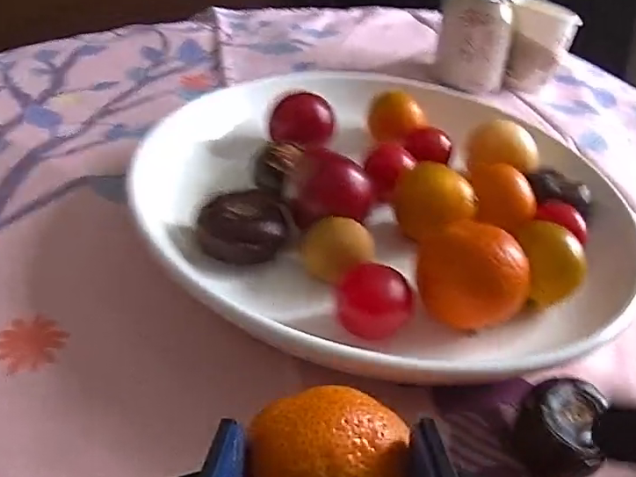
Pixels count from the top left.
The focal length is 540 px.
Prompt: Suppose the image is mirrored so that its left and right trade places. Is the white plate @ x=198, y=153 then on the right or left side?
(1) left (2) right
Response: 2

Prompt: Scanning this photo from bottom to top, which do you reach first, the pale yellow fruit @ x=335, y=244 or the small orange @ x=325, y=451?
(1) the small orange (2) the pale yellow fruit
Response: 1

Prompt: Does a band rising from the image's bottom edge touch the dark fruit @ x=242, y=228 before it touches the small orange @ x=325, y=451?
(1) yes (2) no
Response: 2

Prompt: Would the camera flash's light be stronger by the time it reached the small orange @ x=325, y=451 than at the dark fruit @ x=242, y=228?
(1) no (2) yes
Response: 2

